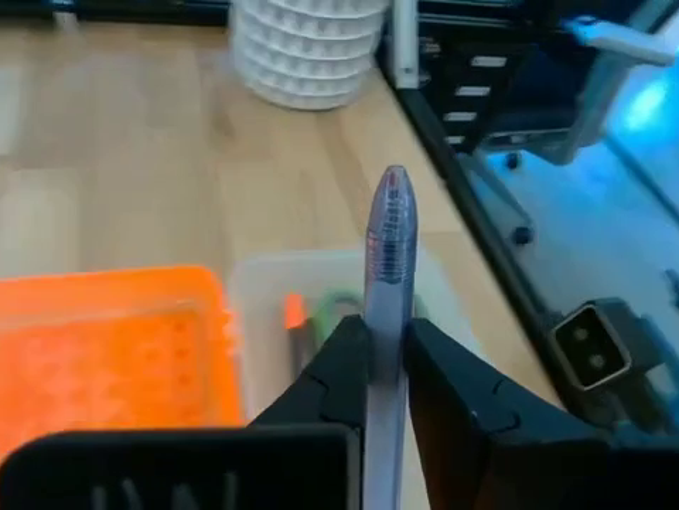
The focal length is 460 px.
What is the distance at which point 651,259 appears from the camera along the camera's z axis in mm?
1643

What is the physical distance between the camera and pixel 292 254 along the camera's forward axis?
0.322 meters

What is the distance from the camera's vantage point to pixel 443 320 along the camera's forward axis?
0.977ft

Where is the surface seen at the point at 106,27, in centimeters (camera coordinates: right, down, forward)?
(-22.6, -22.0, 44.2)

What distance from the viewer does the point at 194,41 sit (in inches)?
18.04

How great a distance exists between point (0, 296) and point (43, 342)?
3.3cm

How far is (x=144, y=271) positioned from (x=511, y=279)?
0.258 metres

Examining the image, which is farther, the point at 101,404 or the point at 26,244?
the point at 26,244

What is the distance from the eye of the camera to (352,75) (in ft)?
1.365

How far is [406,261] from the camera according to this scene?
0.321 ft

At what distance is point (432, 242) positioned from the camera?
361 millimetres

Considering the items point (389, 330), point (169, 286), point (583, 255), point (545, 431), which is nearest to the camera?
point (545, 431)

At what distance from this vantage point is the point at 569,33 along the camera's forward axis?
102.5 cm

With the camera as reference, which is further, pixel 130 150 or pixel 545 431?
pixel 130 150

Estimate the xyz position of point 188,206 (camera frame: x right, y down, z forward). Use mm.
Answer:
(-109, -35, 330)

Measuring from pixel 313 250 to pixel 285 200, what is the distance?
0.051 metres

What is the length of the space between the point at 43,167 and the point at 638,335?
40.8 centimetres

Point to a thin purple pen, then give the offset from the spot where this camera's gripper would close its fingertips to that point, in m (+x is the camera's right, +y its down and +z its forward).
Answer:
[389, 268], offset (0.001, -0.017, -0.012)
